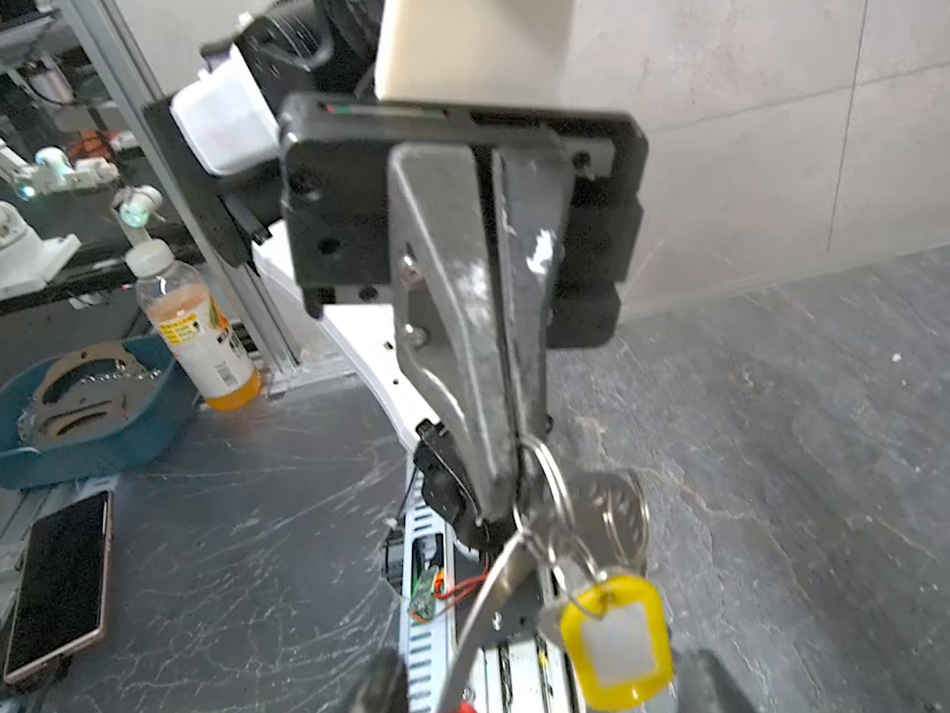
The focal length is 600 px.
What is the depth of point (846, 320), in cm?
66.8
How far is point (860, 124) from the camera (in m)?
0.725
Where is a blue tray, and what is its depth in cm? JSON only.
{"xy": [18, 467], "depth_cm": 65.1}
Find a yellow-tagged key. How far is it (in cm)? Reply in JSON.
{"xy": [620, 641], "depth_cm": 11.6}
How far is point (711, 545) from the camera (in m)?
0.502
